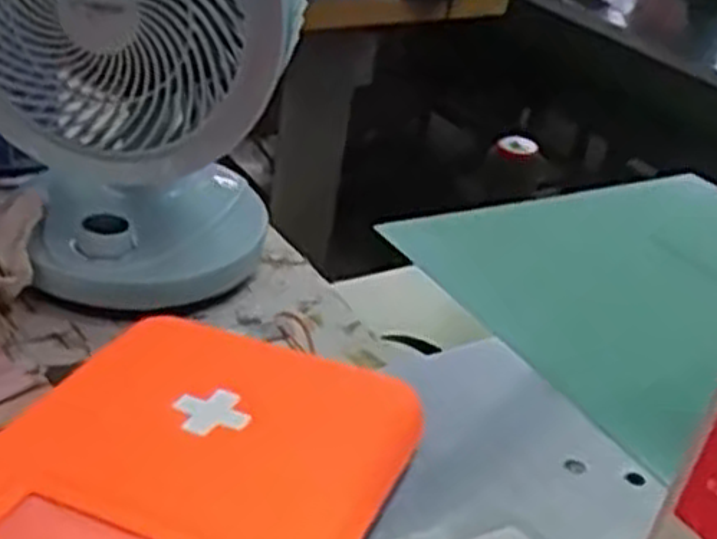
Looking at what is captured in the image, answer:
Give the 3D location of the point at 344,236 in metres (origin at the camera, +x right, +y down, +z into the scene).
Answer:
(-0.027, -0.057, 1.752)

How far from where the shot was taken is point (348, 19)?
145.8 cm

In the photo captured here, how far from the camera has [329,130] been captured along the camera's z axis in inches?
65.17

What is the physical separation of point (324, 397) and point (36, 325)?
0.252m

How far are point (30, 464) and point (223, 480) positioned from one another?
8.9 centimetres

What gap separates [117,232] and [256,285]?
0.400 ft

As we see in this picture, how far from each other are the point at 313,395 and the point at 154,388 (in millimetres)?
83

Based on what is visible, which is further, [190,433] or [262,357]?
[262,357]

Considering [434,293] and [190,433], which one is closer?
[190,433]

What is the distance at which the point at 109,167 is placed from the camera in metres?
0.674

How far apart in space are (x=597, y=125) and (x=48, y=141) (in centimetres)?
113.4

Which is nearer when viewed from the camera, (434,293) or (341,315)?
(341,315)

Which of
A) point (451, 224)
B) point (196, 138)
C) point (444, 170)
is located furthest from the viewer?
point (444, 170)

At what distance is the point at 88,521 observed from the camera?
0.412 metres

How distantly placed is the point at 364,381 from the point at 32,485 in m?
0.180

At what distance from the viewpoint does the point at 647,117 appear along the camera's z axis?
1.621 meters

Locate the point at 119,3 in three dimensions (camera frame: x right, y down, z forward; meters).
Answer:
(-0.145, -0.161, 0.600)

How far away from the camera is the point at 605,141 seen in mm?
1649

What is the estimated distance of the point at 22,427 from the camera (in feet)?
1.537

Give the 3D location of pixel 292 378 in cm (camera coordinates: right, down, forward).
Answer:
(-3.5, 5.8, 52.9)

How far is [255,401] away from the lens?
0.507 m

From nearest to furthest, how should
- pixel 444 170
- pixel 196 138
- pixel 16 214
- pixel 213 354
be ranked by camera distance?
1. pixel 213 354
2. pixel 196 138
3. pixel 16 214
4. pixel 444 170

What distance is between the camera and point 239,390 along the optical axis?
0.510m
